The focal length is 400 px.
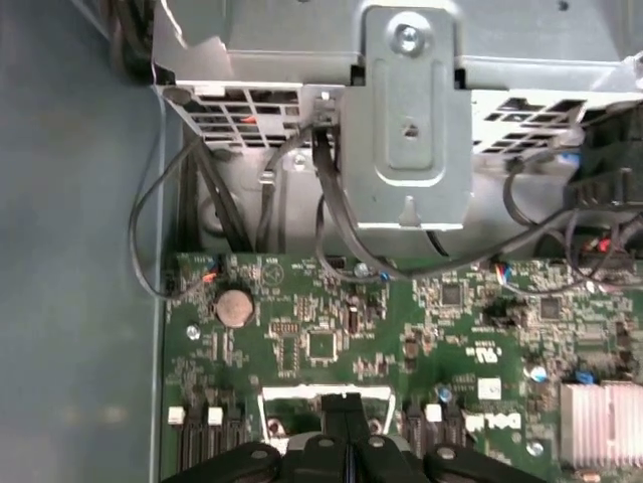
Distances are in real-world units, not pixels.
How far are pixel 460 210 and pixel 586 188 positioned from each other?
2.80 inches

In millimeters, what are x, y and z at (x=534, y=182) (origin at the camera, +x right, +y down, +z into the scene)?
(135, -39, 247)

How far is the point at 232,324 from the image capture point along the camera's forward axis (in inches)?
8.60

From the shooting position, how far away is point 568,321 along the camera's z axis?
229mm

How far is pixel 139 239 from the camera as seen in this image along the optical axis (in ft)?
0.643

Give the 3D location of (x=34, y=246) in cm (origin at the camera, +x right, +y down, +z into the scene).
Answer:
(-8.9, 0.0, 12.3)

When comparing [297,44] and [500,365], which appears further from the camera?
[500,365]

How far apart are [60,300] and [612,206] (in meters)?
0.215

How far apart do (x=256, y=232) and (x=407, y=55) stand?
13.2 cm

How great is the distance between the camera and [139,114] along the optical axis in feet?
0.634

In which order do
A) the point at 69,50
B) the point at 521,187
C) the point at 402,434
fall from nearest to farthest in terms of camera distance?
the point at 69,50 → the point at 402,434 → the point at 521,187

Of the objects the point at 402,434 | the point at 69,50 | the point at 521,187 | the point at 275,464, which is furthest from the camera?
the point at 521,187

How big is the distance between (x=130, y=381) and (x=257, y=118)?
138 millimetres

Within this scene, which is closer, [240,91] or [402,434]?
[240,91]

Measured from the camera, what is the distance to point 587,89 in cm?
15.4

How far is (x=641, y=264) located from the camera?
231 mm

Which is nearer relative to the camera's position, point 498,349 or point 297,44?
point 297,44

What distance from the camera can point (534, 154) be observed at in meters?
0.236

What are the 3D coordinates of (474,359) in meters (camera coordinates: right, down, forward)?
(0.089, 0.065, 0.227)

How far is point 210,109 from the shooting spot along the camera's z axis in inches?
6.92

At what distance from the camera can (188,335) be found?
0.222 m

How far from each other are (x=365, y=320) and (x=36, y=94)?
0.585 ft

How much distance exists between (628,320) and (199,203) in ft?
0.863
